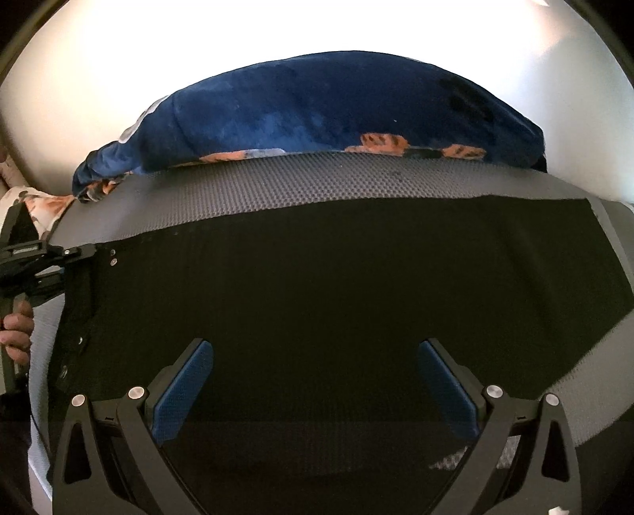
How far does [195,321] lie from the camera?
0.154m

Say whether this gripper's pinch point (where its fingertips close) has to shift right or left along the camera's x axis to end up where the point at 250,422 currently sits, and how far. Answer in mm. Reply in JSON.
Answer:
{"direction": "left", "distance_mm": 37}

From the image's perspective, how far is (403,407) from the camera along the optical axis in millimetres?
113

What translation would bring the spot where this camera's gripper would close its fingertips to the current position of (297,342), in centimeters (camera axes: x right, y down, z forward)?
(-1.1, 0.8, 1.3)

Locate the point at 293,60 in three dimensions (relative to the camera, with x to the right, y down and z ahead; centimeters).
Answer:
(-2.3, -21.6, 18.7)

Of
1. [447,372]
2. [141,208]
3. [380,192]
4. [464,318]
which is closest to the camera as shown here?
[447,372]

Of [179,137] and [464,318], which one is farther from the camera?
[179,137]

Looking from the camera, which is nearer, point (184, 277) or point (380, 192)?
point (184, 277)

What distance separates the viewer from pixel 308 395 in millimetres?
123

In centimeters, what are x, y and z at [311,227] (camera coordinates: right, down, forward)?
(-0.2, -3.2, 19.0)

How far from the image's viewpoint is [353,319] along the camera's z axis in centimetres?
14.7

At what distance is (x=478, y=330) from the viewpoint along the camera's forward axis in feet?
0.432

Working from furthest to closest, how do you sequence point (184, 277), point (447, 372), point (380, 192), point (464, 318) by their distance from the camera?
point (380, 192) → point (184, 277) → point (464, 318) → point (447, 372)

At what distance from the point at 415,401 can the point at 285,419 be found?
0.073 m

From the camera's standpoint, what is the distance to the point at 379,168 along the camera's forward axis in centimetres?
23.0

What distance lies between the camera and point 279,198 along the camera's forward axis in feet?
0.727

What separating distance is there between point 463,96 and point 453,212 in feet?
0.451

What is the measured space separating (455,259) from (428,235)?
0.029 metres

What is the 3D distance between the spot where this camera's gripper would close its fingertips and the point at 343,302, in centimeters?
3.4

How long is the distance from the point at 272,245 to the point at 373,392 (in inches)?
4.98

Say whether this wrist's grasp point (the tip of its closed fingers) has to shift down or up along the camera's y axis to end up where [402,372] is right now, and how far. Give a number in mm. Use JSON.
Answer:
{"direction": "down", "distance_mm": 23}

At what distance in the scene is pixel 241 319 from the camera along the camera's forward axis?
6.01 inches

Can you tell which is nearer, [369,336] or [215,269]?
[369,336]

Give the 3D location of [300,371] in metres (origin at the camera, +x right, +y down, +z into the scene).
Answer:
(-0.008, 0.059, 0.132)

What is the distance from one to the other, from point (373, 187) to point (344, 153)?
6.4cm

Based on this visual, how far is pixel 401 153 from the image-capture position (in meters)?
0.229

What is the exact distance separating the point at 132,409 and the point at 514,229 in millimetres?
282
